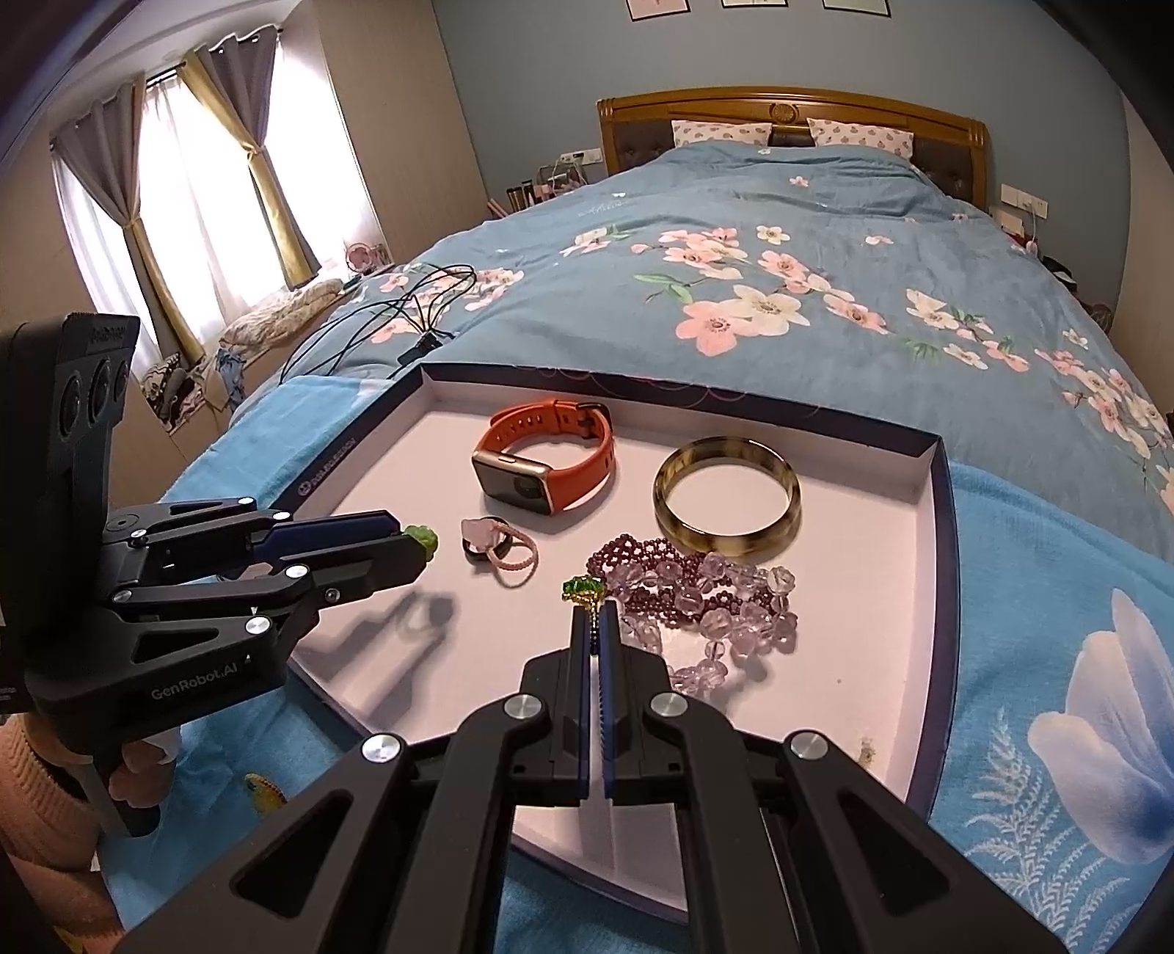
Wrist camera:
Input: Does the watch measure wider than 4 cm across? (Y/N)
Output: Y
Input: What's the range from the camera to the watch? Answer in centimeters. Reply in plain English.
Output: The depth of the watch is 19 cm.
